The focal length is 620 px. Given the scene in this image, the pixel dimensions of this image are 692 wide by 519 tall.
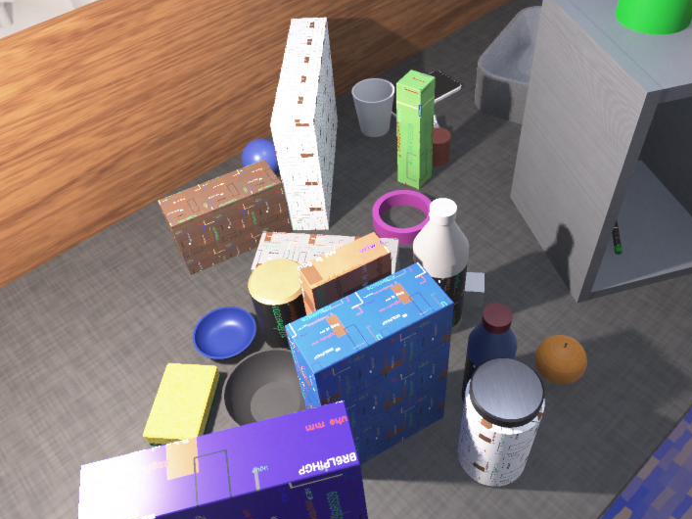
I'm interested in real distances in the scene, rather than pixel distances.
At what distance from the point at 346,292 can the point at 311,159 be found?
0.813 feet

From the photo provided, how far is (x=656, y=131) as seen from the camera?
941 millimetres

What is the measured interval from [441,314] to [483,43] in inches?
35.44

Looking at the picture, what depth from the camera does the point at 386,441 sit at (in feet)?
2.299

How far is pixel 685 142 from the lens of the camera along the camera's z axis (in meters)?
0.881

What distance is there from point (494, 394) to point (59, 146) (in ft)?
2.237

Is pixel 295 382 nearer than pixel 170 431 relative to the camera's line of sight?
No

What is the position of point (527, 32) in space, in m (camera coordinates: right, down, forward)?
(0.369, -0.461, 1.258)

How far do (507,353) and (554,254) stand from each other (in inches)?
10.85

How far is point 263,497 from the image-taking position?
1.433 ft

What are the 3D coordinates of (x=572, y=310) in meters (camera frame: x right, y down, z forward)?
(0.305, 0.069, 0.828)

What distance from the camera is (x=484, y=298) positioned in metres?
0.854

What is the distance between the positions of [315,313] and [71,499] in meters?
0.386

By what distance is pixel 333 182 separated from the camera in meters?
1.039

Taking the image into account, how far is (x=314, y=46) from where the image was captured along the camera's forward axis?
944mm

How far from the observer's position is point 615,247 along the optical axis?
0.866 m

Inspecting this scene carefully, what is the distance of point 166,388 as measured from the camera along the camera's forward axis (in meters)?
0.767

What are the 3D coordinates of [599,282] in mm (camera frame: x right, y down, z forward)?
(346, 31, 836)

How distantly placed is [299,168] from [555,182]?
0.350 metres
